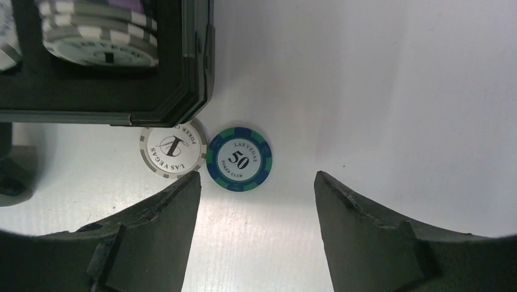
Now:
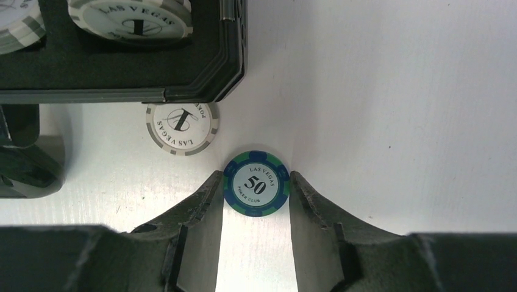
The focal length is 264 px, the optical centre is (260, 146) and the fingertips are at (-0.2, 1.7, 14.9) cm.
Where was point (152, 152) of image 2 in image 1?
[124, 165]
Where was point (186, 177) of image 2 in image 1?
[156, 188]
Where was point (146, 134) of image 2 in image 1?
[118, 148]
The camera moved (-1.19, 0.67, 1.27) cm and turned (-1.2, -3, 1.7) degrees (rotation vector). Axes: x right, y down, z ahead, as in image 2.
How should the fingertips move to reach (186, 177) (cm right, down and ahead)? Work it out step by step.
Match in image 1: (156, 188)
Lens distortion: small
Without the rotation = (156, 188) rotated by (1.2, 3, -1.7) degrees = (173, 184)
Disparity in x = 173 - 186 = -13 px
Pixels from centre = 173 - 260 = -87 px
Depth = (focal length * move right - pixels from centre * move ahead) / disparity = (264 * (-1.19) - (-87) * 1.27) / (-13) = (-314.16 - (-110.49)) / (-13) = -203.67 / (-13) = 15.7 cm
Right of the camera = (x - centre x) * depth / focal length = (186 - 260) * 15.7 / 264 = -4.4 cm
Down from the camera = (y - centre y) * depth / focal length = (177 - 146) * 15.7 / 264 = 1.8 cm
Offset = (right, down, depth) - fingertips = (-4.4, 1.8, 15.7) - (-0.2, 1.7, 14.9) = (-4.2, 0.1, 0.8) cm
Between the fingers? maybe
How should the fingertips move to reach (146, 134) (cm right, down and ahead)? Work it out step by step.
Match in image 1: (118, 148)
Lens distortion: small
Without the rotation = (118, 148) rotated by (1.2, 3, -1.7) degrees = (135, 146)
Disparity in y = 146 - 134 = 12 px
Pixels from centre = 146 - 146 = 0 px
Depth = (focal length * move down - pixels from centre * move ahead) / disparity = (264 * 0.67 - 0 * 1.27) / 12 = (176.88 - 0) / 12 = 176.88 / 12 = 14.7 cm
Right of the camera = (x - centre x) * depth / focal length = (146 - 260) * 14.7 / 264 = -6.3 cm
Down from the camera = (y - centre y) * depth / focal length = (134 - 146) * 14.7 / 264 = -0.7 cm
Offset = (right, down, depth) - fingertips = (-6.3, -0.7, 14.7) - (-0.2, 1.7, 14.9) = (-6.1, -2.4, -0.2) cm
Between the fingers? no
